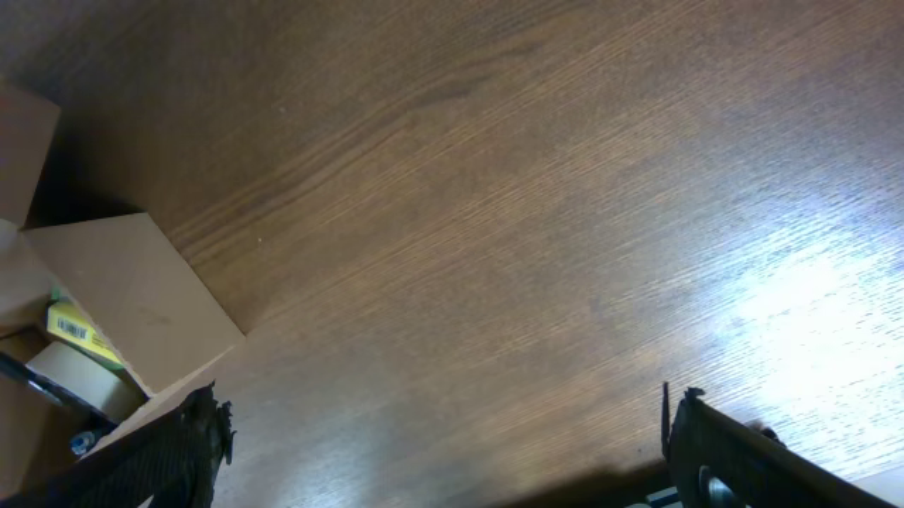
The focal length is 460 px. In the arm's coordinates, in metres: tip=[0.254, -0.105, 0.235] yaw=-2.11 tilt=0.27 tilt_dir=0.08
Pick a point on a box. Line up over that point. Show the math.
Box: pixel (108, 260)
Where the gripper would land: (504, 232)
Offset right in the image ≈ -0.276 m
Offset up in the image ≈ -0.020 m
Image right, in the arm's axes = (cos(yaw), sin(yaw)) = (cos(-2.11), sin(-2.11)) = (-0.513, -0.858)
Image up, in the arm's axes = (-sin(yaw), cos(yaw)) = (0.858, -0.513)
Move = offset right · image right + offset up · image up = -0.276 · (-0.513, -0.858) + (-0.020) · (0.858, -0.513) = (0.124, 0.247) m
Goal = tip + move = (0.254, -0.105) + (0.124, 0.247) = (0.378, 0.142) m
Distance to move = √(0.124² + 0.247²) = 0.276 m
Lined up before the move (within 0.02 m)? 0.276 ≥ 0.02, so no
